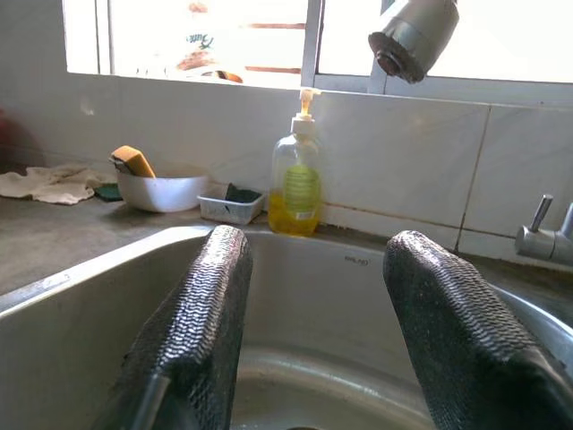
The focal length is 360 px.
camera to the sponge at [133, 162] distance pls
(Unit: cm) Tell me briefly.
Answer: 47.1 cm.
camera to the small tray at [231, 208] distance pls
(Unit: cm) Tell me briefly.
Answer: 48.1 cm.
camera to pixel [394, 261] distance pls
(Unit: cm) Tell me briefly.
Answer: 9.4 cm.
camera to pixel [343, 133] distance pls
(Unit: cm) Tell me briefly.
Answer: 49.0 cm.
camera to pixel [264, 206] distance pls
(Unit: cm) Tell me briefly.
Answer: 53.5 cm.
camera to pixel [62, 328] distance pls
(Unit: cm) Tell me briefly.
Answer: 29.8 cm.
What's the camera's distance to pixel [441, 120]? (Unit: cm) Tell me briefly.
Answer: About 44.5 cm.
